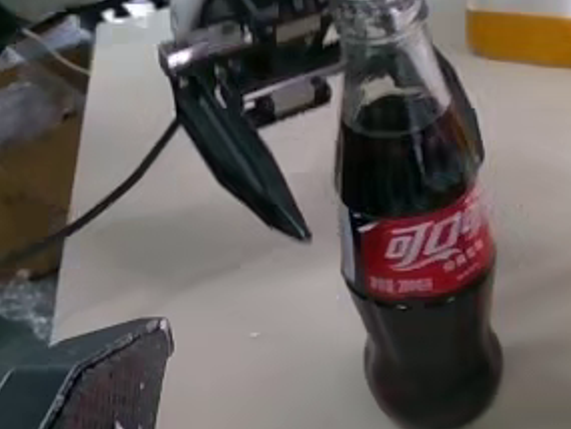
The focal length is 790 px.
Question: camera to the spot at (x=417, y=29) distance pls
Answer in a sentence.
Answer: Its depth is about 23.5 centimeters.

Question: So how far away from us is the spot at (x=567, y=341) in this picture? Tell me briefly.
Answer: Maybe 32.5 centimeters.

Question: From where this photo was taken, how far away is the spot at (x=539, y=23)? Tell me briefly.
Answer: Estimated at 50.3 centimeters.

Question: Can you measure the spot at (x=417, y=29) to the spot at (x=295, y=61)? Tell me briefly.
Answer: Somewhere around 7.8 centimeters.

